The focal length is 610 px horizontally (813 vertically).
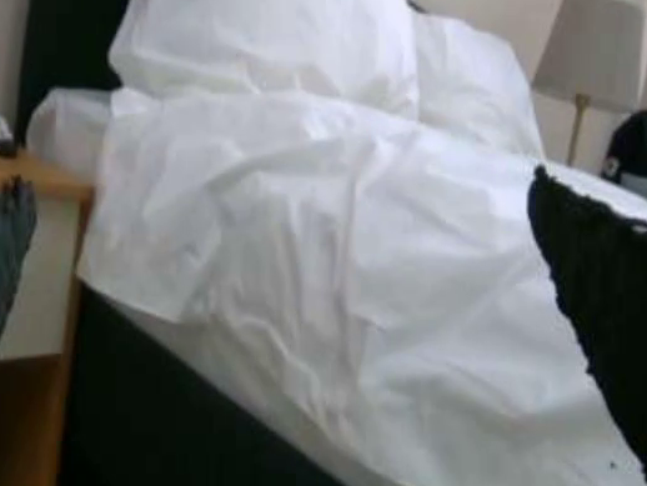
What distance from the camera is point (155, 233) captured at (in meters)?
0.592

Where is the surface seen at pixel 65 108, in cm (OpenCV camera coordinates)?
(-34.3, -13.5, 76.9)

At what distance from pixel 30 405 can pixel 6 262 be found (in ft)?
2.406

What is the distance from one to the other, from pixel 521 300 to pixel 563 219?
0.317 meters

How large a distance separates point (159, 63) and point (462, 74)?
0.885m

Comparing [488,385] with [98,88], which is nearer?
[488,385]

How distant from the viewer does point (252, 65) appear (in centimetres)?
87.1

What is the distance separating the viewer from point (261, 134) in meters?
0.613

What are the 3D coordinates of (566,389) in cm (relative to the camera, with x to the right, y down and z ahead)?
(14.5, 6.6, 39.6)

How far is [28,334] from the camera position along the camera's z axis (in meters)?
0.670

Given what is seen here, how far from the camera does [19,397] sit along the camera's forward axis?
762 millimetres

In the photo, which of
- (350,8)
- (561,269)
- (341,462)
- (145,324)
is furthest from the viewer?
(350,8)

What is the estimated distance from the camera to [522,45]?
226.4cm

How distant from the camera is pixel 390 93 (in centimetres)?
112.5

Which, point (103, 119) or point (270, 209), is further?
point (103, 119)

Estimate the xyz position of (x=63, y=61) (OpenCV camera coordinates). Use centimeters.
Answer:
(-38.9, -20.4, 86.2)

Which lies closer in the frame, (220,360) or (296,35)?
(220,360)

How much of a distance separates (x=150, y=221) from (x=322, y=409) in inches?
9.42

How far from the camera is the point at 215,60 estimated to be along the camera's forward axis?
2.776 feet

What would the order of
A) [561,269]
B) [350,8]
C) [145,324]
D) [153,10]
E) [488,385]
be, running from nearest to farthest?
[561,269], [488,385], [145,324], [153,10], [350,8]

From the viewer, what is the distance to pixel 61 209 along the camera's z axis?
663mm

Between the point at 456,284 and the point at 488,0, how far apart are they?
5.640ft

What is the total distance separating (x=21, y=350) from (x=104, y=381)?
9.9 cm
